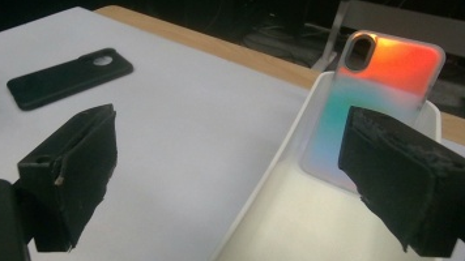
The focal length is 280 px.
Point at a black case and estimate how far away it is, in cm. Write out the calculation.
Location: (69, 78)
Edge pixels: (13, 97), (126, 59)
Size in the image = √((126 - 13)² + (97 - 59)²) = 119 px
Physical size ≈ 16.1 cm
Depth = focal length · physical size / size in the image = 280 · 16.1 / 119 = 37.9 cm
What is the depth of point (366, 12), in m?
1.480
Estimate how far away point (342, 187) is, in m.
0.280
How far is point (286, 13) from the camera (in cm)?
186.1
